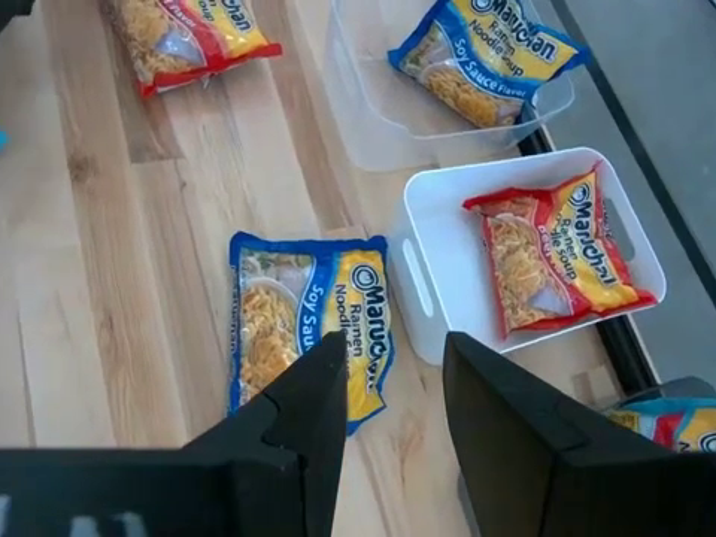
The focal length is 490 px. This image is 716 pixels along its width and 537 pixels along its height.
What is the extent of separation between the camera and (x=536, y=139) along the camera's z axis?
0.476m

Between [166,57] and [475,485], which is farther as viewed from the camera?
[166,57]

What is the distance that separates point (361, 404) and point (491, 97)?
0.972ft

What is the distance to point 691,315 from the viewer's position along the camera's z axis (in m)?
1.546

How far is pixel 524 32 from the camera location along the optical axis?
402 mm

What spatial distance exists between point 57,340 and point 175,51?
23.5 cm

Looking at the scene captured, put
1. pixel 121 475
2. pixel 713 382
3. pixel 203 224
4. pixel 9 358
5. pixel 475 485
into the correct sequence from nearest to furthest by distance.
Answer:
pixel 121 475 → pixel 475 485 → pixel 9 358 → pixel 203 224 → pixel 713 382

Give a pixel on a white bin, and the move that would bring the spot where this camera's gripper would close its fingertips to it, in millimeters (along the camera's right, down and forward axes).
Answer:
(428, 284), offset (39, -9, 220)

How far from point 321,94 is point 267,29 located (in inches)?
3.35

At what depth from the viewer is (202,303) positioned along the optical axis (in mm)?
352

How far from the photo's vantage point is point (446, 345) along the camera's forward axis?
0.100 metres

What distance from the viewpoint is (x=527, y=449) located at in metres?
0.065

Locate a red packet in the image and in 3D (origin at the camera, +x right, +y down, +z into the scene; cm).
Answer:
(555, 255), at (16.0, -1.0, 39.1)

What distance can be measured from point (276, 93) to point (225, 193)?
0.371 ft

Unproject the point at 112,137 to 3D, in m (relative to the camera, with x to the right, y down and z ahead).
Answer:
(-0.193, -0.103, 0.373)

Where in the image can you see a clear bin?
(369, 103)

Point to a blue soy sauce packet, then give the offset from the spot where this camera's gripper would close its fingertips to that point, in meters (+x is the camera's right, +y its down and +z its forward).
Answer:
(306, 322), offset (-0.045, 0.019, 0.227)

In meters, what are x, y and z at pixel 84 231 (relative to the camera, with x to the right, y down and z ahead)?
(-0.199, -0.026, 0.343)

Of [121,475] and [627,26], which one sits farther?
[627,26]

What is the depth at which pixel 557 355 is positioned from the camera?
1.391 feet

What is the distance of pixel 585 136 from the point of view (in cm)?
168.4
